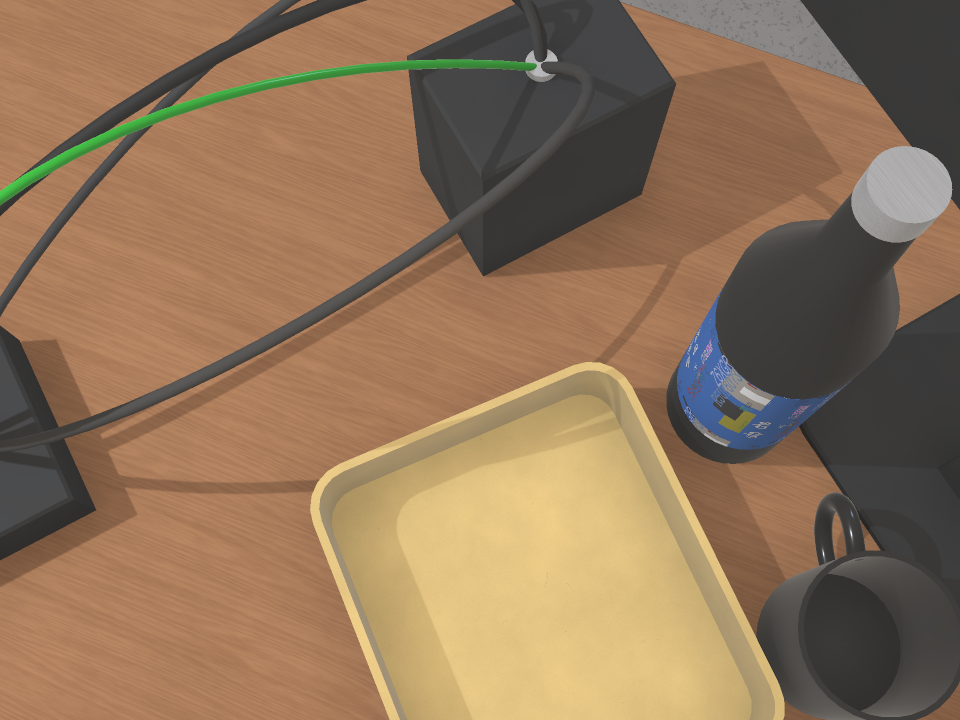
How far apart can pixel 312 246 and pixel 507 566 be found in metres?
0.238

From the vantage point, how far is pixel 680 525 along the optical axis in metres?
0.623

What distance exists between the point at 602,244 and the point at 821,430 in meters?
0.178

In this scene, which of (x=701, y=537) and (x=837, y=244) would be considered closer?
(x=837, y=244)

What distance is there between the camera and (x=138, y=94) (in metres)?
0.509

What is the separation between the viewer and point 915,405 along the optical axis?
2.184 feet

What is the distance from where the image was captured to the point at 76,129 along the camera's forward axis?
28.86 inches

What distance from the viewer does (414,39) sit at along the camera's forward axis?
75.3cm

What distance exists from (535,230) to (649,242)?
0.082m

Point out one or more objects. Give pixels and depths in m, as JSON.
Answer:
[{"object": "bottle", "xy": [803, 313], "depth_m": 0.463}]

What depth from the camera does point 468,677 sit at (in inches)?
24.67

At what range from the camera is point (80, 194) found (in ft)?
1.772

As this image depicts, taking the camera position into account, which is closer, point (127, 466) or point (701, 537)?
point (701, 537)

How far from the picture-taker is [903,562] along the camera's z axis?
0.562m

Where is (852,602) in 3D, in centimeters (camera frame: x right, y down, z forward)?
(21.5, 14.0, 63.7)

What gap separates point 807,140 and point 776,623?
12.69 inches

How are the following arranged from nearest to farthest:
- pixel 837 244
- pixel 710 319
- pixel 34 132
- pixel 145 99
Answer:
pixel 837 244 → pixel 145 99 → pixel 710 319 → pixel 34 132

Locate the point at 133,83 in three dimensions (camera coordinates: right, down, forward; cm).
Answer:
(-23.4, -18.6, 74.3)
